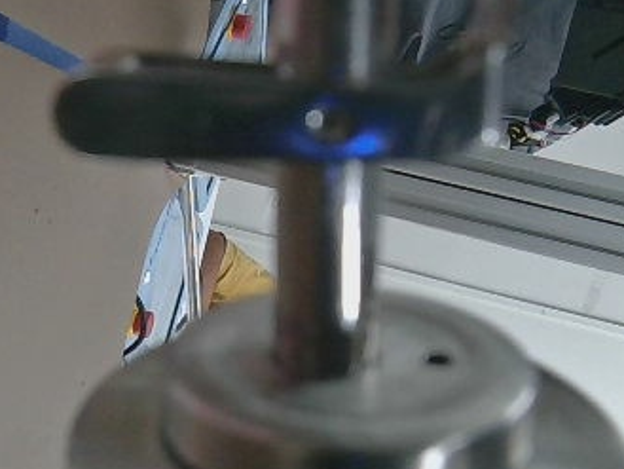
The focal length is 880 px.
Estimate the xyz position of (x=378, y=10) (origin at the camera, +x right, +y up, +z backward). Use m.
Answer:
(0.009, 0.030, -0.123)

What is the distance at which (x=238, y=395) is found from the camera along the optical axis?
125mm

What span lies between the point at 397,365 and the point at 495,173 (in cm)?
47.1

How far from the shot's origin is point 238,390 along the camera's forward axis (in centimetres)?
12.7

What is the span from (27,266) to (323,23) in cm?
34.7

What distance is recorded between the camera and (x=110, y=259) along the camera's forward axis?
0.56 meters

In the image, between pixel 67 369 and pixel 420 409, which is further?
pixel 67 369

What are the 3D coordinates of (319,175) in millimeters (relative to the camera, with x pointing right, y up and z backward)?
(1, 8, -123)

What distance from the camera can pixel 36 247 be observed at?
440 millimetres

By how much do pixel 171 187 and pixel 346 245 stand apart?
0.53 metres

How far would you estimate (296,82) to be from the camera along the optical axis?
0.12 m

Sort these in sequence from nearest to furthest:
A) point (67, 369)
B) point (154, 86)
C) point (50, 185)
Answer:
point (154, 86) < point (50, 185) < point (67, 369)

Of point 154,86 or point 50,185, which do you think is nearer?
point 154,86

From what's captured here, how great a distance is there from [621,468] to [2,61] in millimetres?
305

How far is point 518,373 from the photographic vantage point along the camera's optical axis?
138 millimetres

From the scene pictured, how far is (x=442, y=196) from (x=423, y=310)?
444 millimetres

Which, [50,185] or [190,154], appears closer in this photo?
[190,154]

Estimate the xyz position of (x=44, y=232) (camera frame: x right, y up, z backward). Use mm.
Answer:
(-138, 1, -444)

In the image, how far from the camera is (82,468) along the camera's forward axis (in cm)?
13.1

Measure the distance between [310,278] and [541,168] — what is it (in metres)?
0.49

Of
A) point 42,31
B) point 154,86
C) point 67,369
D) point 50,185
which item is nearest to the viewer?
point 154,86

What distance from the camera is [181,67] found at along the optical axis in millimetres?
115

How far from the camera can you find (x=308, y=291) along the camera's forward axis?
12.8 centimetres
